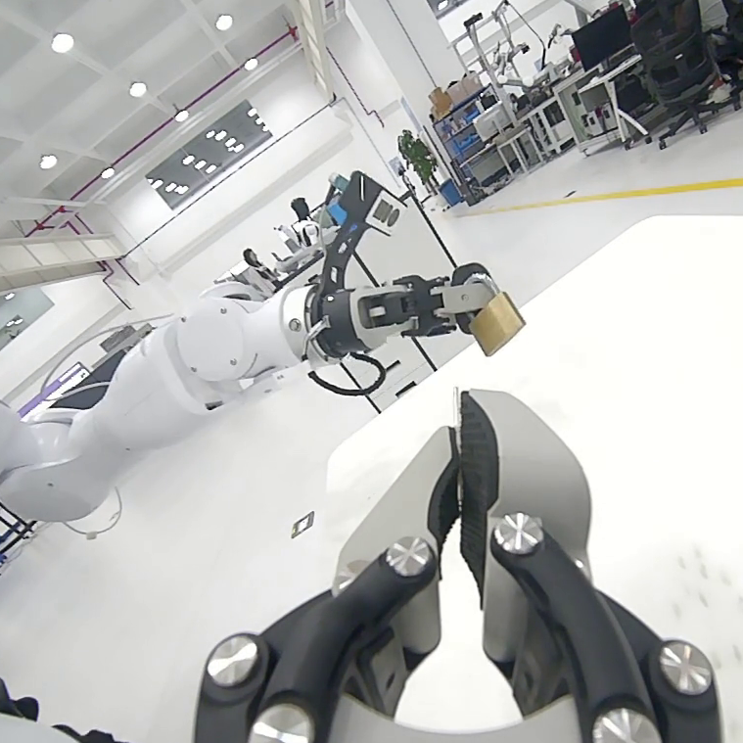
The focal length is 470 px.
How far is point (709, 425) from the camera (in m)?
0.31
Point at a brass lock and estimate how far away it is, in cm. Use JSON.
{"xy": [496, 322], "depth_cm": 37.9}
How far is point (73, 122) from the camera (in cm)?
432.6
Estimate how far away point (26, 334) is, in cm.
504.0
